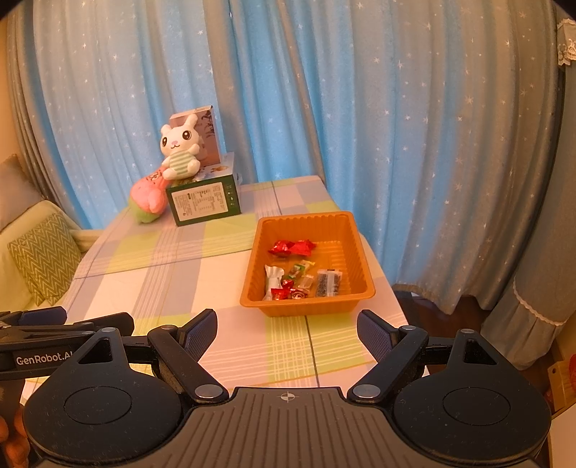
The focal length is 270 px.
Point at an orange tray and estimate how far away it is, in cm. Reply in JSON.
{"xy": [333, 231], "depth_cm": 61.8}
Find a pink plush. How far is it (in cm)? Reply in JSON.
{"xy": [148, 200], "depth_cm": 75.2}
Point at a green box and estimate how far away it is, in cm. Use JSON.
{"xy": [208, 195], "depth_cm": 73.1}
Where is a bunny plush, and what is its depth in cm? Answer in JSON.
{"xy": [179, 143], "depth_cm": 67.5}
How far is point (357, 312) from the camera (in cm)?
45.2
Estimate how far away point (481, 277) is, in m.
1.183
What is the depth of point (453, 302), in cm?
118.8
